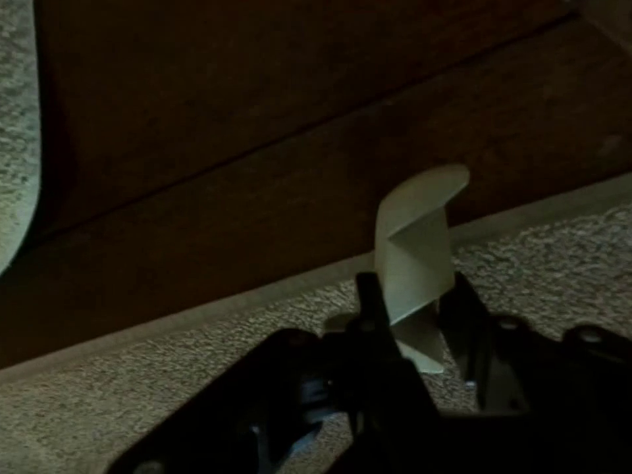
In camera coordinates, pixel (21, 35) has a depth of 0.164 m.
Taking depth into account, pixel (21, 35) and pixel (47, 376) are 0.176 m apart.
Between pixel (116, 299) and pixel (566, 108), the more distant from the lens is pixel (116, 299).
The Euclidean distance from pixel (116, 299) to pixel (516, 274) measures 0.173 m.
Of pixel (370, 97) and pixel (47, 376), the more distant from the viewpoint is pixel (47, 376).
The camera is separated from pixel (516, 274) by 0.171 m.
